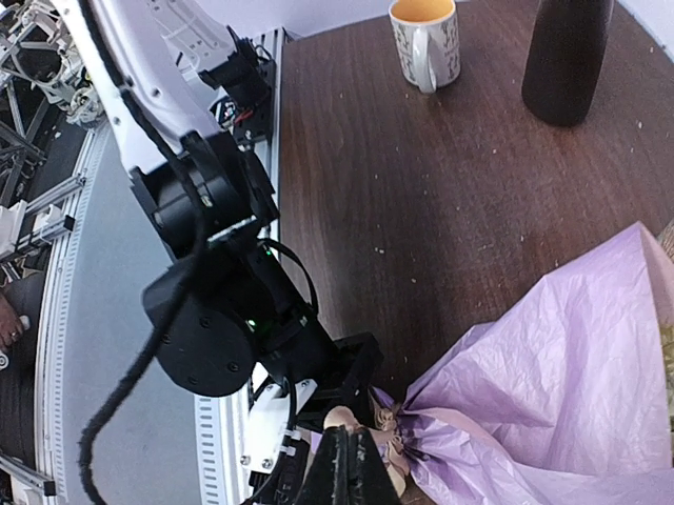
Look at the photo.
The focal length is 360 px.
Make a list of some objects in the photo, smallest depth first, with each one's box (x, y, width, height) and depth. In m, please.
- black cylindrical bottle: [522, 0, 92, 126], 0.297 m
- white mug: [389, 0, 71, 94], 0.371 m

